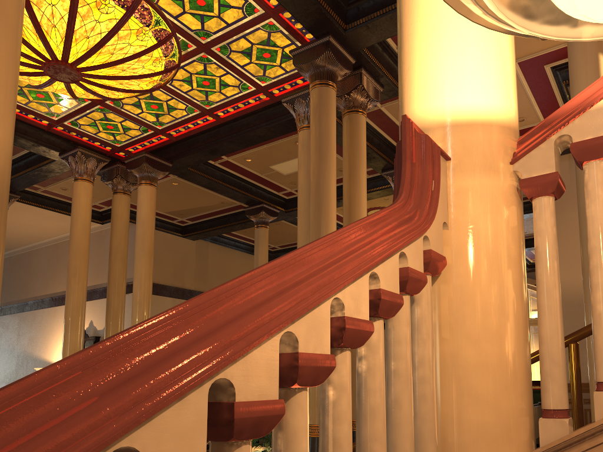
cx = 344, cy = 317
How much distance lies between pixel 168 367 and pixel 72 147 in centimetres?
1121

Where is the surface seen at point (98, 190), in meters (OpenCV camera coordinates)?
(-6.02, -3.10, 12.56)

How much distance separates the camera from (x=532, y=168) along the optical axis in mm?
1364

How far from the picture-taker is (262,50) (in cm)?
735

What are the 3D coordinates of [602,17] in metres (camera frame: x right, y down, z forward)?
(0.33, -0.39, 0.67)

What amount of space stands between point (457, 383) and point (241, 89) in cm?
826

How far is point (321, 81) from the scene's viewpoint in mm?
6782

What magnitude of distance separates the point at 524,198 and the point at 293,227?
6.72m

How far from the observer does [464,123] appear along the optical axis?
1.37 meters

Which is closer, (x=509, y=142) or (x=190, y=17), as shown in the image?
(x=509, y=142)

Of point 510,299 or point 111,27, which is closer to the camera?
point 510,299

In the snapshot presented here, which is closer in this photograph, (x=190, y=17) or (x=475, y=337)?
(x=475, y=337)

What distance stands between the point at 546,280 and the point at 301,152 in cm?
711

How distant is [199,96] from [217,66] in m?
0.94

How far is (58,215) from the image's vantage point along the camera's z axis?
1460 centimetres

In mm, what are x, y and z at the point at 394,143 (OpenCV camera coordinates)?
(1018, -3488, 10300)

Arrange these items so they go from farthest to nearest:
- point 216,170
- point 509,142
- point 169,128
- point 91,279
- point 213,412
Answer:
point 91,279 > point 216,170 > point 169,128 > point 509,142 > point 213,412

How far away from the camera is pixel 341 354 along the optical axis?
0.90 meters

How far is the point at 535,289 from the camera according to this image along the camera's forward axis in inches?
841

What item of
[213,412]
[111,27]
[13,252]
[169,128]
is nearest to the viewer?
[213,412]

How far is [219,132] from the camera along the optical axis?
951cm

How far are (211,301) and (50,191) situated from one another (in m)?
14.1

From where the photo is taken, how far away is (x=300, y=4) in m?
6.08
